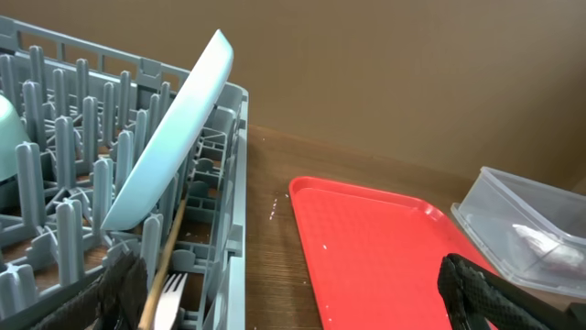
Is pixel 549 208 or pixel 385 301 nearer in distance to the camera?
pixel 385 301

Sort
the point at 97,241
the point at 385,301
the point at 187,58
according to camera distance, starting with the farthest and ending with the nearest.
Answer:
the point at 187,58 > the point at 385,301 > the point at 97,241

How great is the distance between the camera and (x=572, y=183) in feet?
2.764

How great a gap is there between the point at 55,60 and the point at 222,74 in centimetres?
37.4

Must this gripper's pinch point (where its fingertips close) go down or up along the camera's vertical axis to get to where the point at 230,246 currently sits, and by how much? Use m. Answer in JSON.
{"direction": "down", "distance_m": 0.025}

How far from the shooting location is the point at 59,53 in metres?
0.418

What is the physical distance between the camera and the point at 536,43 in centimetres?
60.3

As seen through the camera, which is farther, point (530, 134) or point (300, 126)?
point (530, 134)

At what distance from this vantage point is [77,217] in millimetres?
193

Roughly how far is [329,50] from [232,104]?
0.720ft

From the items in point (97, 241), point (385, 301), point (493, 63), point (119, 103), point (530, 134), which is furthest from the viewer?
point (530, 134)

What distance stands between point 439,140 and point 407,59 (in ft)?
0.740

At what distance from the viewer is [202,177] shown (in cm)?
37.4

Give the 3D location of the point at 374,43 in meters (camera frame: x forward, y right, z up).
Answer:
(0.563, 0.155, 0.232)

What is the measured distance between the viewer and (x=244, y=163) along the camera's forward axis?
0.906 ft

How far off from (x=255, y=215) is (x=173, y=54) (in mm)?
346

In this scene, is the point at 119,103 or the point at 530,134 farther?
the point at 530,134

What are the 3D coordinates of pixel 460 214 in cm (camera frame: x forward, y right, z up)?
(55.2, 31.1, -9.2)

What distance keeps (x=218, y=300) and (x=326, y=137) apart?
505mm

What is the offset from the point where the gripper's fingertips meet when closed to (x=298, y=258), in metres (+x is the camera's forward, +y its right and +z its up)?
(0.244, 0.006, -0.071)

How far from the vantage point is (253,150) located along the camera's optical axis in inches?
20.15

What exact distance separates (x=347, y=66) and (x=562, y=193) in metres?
0.523

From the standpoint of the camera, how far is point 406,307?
0.329 meters

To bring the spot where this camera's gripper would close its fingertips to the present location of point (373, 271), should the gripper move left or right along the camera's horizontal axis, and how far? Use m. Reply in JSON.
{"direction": "right", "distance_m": 0.097}

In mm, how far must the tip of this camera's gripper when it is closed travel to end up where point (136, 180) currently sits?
122

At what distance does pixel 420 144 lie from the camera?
70.1 cm

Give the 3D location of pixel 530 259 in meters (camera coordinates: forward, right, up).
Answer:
(0.436, 0.351, -0.140)
